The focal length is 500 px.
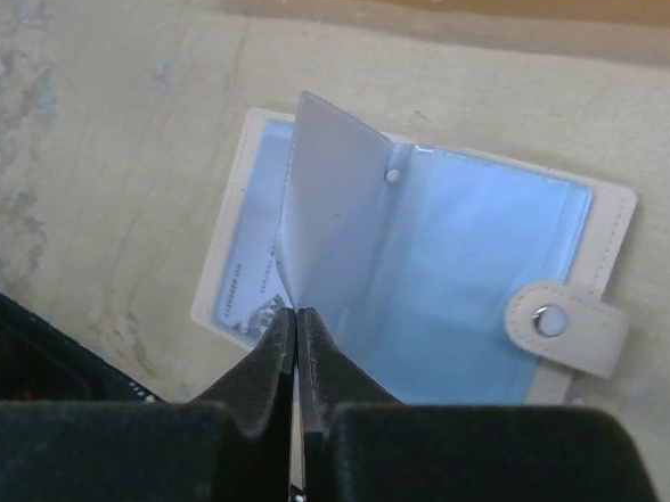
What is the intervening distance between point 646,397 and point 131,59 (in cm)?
29.1

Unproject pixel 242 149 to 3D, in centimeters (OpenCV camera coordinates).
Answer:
(-4.6, -5.0, 24.3)

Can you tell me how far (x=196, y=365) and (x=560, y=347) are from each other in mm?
181

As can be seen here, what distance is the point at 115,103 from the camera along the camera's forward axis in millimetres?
284

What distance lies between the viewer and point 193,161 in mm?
259

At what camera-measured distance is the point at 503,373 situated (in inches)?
7.37

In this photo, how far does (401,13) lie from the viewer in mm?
204

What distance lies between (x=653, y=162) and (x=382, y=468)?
175 mm

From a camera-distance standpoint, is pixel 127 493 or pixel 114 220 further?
pixel 114 220

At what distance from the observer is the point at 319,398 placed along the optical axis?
8.0 centimetres

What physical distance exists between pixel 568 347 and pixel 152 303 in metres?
0.21

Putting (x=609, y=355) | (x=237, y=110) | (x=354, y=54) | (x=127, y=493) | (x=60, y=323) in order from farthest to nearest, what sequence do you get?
(x=60, y=323) > (x=237, y=110) > (x=354, y=54) > (x=609, y=355) > (x=127, y=493)

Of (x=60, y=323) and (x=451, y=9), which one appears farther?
(x=60, y=323)

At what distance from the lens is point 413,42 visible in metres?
0.20

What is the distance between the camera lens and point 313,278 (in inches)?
6.17

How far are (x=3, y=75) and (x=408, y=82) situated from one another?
0.30m

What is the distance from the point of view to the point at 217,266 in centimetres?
25.5

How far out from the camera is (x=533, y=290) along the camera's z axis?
0.18 m

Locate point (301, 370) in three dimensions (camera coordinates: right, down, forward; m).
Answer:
(-0.007, 0.024, 0.097)

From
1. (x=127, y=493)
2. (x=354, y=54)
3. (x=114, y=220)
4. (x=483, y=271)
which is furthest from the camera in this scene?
(x=114, y=220)

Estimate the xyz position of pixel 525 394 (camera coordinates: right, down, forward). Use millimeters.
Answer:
(70, 53, 185)

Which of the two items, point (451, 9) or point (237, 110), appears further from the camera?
point (237, 110)

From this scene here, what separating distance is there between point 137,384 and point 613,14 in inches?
11.37
